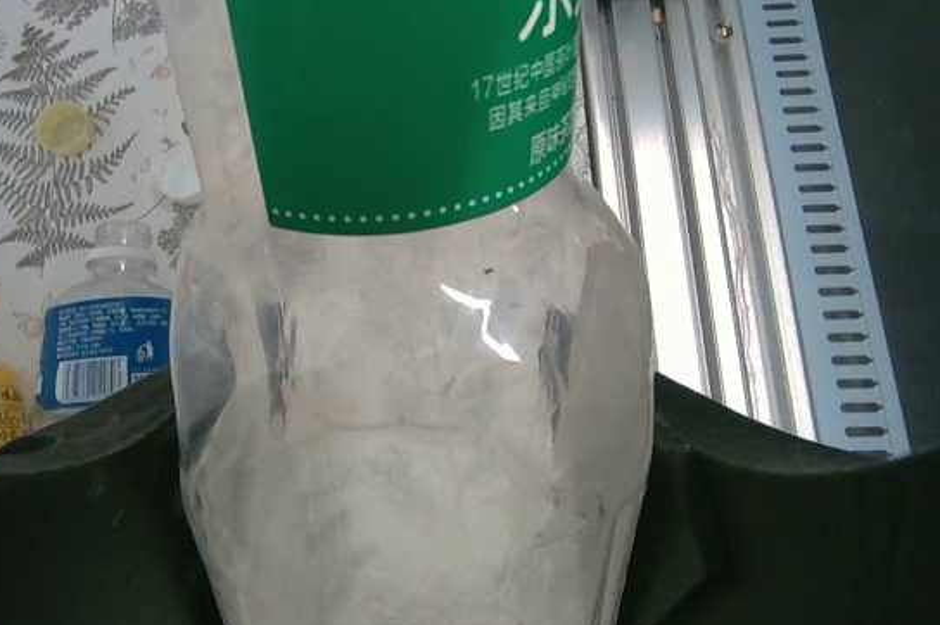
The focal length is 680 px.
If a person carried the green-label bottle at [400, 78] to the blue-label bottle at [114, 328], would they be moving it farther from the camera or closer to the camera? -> farther
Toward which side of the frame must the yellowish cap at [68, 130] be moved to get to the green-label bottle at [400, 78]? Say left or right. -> right
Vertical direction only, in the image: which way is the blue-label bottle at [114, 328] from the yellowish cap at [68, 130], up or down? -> down
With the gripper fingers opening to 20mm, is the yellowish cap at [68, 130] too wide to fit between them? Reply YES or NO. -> YES
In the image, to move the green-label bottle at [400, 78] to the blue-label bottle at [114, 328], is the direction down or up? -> down
